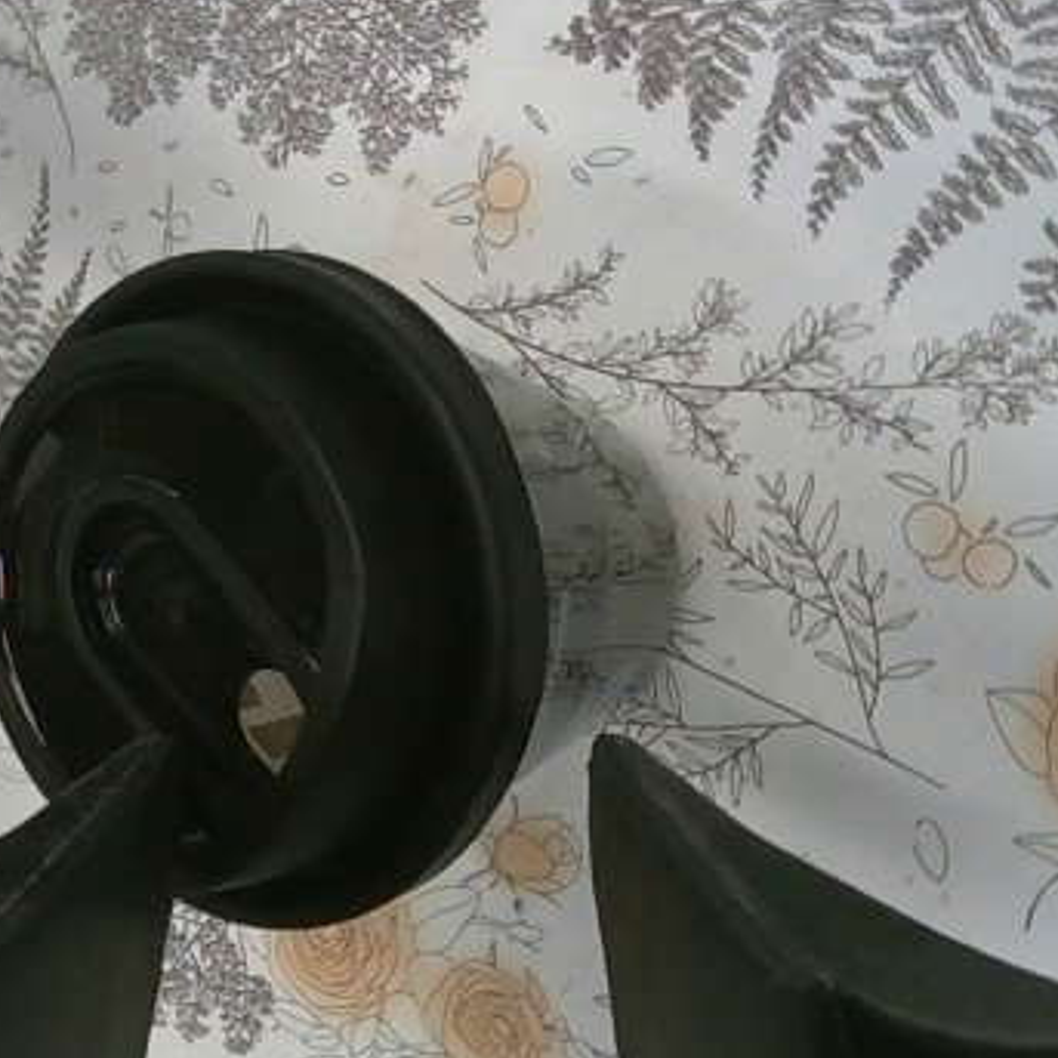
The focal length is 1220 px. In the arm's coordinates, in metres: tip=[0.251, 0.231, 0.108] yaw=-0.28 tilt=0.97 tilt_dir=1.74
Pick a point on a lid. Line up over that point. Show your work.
Lid: pixel (254, 538)
Spot straight below the gripper: (384, 767)
Offset right in the picture ≈ -0.009 m
Offset up in the picture ≈ 0.028 m
Picture right, in the arm's axes = (cos(yaw), sin(yaw)) = (cos(-0.28), sin(-0.28)) = (0.961, -0.276)
Picture up, in the arm's axes = (-sin(yaw), cos(yaw)) = (0.276, 0.961)
Move = offset right · picture right + offset up · picture up = -0.009 · (0.961, -0.276) + 0.028 · (0.276, 0.961) = (-0.001, 0.029) m
New position = tip + move = (0.251, 0.231) + (-0.001, 0.029) = (0.250, 0.260) m
Distance to move = √((-0.001)² + 0.029²) = 0.029 m
Lined up before moving (within 0.02 m)? 0.029 ≥ 0.02, so no
